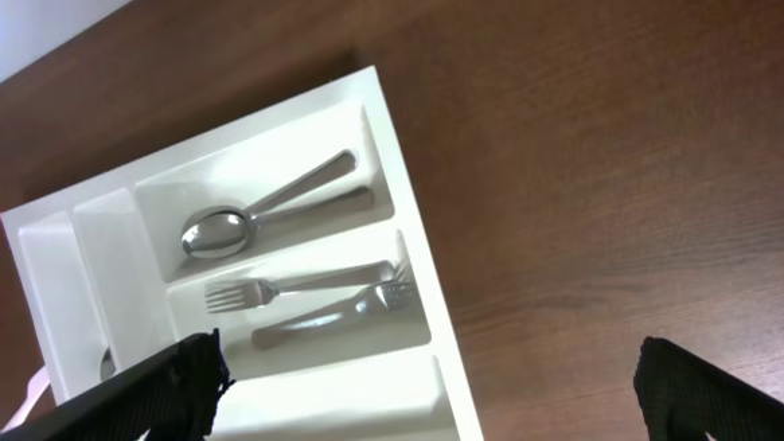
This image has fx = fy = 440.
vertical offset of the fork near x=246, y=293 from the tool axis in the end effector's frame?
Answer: 7.5 inches down
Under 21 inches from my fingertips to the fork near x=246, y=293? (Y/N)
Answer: Y
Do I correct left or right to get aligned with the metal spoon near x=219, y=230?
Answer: Left
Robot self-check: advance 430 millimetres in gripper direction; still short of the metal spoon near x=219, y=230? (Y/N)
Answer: N
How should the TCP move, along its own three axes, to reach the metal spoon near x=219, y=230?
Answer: 7.8 inches left, 5.1 inches down, 11.4 inches forward
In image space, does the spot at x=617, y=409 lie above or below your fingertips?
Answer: Below
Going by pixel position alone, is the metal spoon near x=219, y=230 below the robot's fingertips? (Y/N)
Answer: N
